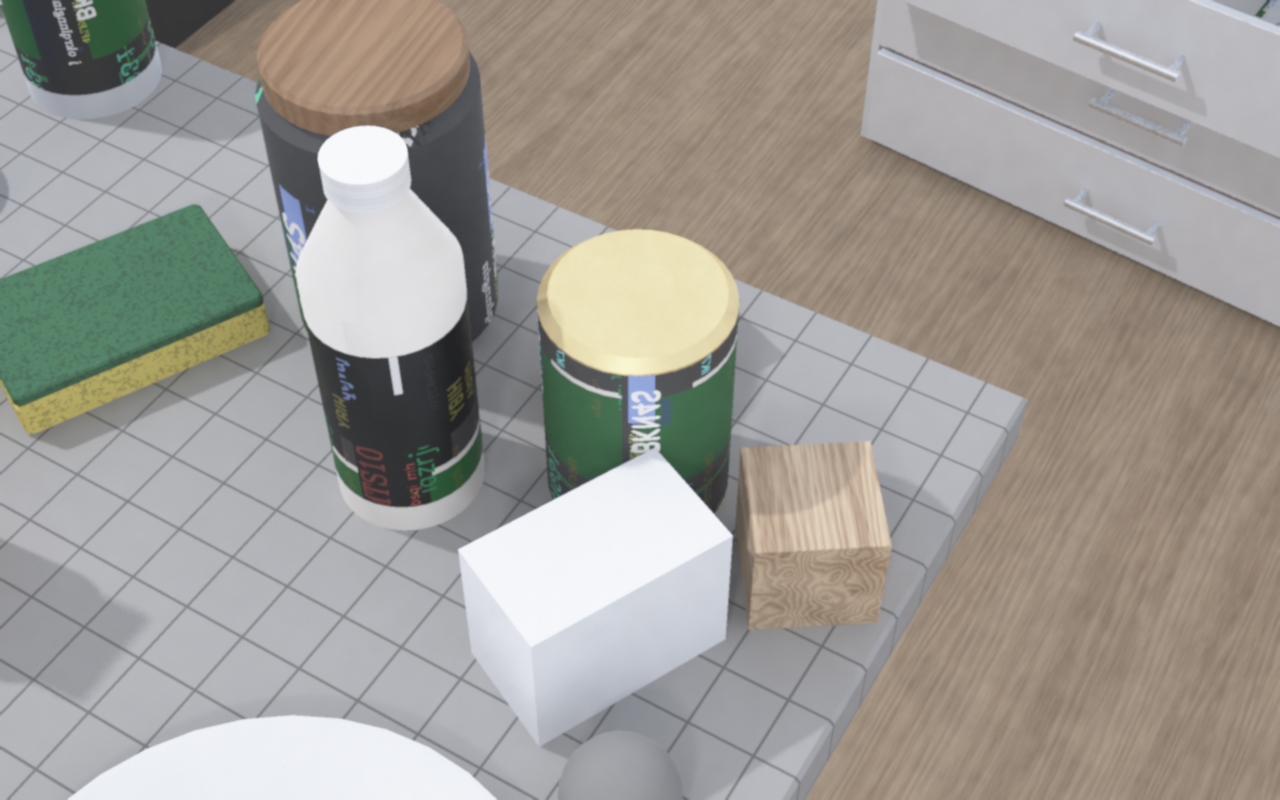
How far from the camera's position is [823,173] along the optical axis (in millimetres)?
2149

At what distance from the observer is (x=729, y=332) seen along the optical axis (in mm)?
620

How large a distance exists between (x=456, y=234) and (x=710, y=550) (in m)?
0.183

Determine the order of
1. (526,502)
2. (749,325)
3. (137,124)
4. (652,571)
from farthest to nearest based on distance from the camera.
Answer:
(137,124)
(749,325)
(526,502)
(652,571)

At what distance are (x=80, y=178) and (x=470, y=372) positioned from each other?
0.942 feet

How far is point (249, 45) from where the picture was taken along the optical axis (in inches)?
91.32

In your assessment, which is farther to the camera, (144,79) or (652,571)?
(144,79)

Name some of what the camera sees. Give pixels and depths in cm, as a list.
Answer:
- cube [811, 535]: 62.9 cm
- bottle [390, 339]: 61.1 cm

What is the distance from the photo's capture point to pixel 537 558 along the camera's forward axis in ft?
1.979

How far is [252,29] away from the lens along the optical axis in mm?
2343

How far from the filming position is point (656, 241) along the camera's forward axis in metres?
0.645

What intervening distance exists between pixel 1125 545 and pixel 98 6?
125.8 cm

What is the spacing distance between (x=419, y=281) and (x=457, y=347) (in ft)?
0.133

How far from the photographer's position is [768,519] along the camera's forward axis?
634mm

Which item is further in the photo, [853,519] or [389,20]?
[389,20]

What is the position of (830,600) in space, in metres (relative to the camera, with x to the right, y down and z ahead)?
(0.072, 0.076, 0.650)

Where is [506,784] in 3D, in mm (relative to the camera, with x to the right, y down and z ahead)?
(-48, 138, 618)

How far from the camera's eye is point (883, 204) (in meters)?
2.111
